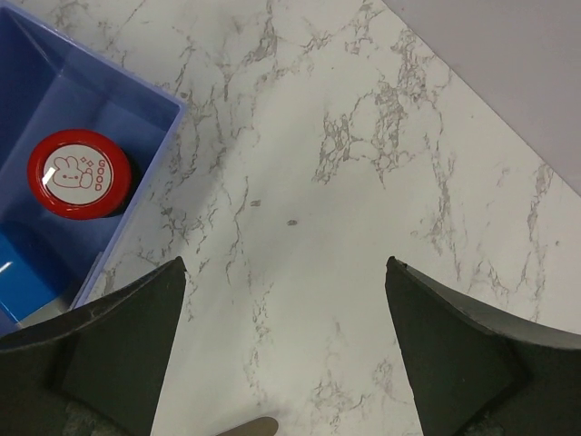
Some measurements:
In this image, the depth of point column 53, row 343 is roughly 6.8 centimeters.
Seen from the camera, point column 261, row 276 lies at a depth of 23.6 centimeters.
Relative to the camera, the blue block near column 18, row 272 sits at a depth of 15.9 centimeters.
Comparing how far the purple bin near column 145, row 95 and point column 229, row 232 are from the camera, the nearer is the purple bin near column 145, row 95.
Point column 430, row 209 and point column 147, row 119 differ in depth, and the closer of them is point column 147, row 119.
